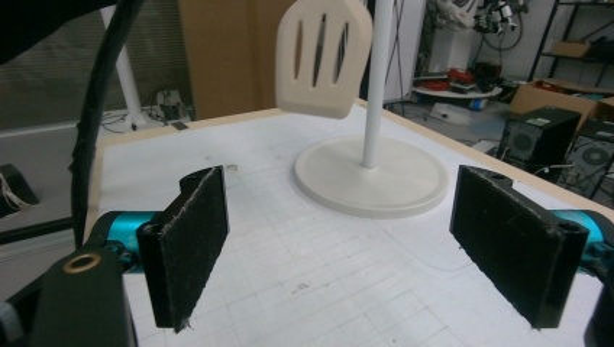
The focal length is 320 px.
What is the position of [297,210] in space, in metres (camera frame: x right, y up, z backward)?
(-0.011, -0.044, -0.368)

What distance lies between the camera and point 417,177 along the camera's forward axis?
1.353 ft

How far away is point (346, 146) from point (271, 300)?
290mm

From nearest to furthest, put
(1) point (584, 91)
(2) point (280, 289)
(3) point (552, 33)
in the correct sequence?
1. (2) point (280, 289)
2. (1) point (584, 91)
3. (3) point (552, 33)

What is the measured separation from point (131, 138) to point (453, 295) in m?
0.55

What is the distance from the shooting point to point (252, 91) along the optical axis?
6.322 feet

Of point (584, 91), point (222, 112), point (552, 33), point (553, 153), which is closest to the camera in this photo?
point (553, 153)

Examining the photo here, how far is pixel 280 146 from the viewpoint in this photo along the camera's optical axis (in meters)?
0.52

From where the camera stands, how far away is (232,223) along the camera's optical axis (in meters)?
0.35

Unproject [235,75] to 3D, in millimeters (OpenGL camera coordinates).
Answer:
(-416, 566, -1830)

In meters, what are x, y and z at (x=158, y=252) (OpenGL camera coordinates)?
(-0.030, -0.016, -0.063)

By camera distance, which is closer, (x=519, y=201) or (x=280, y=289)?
(x=519, y=201)

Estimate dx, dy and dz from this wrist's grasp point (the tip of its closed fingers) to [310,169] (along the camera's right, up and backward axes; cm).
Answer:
(-0.4, 1.1, -31.5)

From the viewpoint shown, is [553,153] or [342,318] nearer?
[342,318]

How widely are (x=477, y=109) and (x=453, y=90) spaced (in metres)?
0.26

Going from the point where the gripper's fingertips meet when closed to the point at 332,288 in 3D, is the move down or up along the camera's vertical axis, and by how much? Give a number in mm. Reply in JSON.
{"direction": "down", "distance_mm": 93}

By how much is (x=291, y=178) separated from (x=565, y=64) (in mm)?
3313

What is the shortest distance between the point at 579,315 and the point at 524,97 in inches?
104.16

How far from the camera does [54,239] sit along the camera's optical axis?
123.1 cm

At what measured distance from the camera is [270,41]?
1825 mm

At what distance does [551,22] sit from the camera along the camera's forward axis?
2.57 meters

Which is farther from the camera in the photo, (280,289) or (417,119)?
(417,119)

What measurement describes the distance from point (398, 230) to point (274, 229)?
0.437ft

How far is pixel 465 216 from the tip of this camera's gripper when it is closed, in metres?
0.04

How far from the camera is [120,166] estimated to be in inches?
18.19

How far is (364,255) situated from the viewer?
305 millimetres

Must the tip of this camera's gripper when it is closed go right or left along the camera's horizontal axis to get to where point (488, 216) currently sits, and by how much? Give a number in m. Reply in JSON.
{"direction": "right", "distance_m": 0.039}
